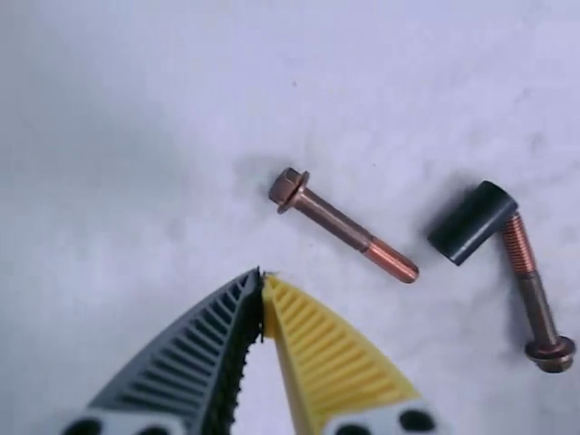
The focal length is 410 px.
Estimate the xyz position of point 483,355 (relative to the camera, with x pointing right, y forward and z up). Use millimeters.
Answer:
(90, 185, -64)

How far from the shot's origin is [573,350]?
172 millimetres

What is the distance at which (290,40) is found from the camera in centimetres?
15.1

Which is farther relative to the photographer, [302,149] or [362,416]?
[302,149]

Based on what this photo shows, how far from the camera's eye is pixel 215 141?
0.529 ft

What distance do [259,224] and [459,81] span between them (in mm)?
94

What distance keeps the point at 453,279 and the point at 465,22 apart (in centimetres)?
10.1

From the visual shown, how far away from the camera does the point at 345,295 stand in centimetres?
17.8

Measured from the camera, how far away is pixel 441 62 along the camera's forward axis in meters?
0.153

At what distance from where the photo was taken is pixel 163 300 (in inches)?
6.96

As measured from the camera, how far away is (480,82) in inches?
6.06

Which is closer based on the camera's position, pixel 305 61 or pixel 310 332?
pixel 310 332

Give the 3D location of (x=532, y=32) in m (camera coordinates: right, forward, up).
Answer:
(0.090, 0.148, 0.065)

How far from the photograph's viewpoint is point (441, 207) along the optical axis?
0.169 meters

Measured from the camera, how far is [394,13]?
148 millimetres

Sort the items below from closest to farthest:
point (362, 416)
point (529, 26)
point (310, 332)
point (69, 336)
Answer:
point (362, 416) < point (310, 332) < point (529, 26) < point (69, 336)

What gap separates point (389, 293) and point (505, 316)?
53mm

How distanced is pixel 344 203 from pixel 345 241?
0.016 m

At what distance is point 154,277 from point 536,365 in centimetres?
17.5

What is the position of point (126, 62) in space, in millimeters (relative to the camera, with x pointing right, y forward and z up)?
(-58, 153, 55)

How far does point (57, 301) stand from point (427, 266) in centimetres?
15.8

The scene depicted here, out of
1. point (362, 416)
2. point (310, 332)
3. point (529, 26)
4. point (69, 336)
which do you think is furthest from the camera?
point (69, 336)

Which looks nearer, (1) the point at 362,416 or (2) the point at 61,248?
(1) the point at 362,416
